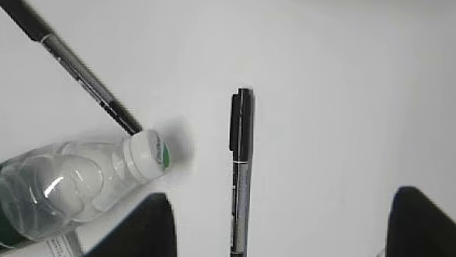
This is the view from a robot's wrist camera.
Looking at the gripper, is the black pen at (28, 19) off to its left or its right?
1: left
2: right
=> 1
What's the depth of the black pen at (28, 19) in this frame?
1: 636 mm
2: 367 mm
=> 2
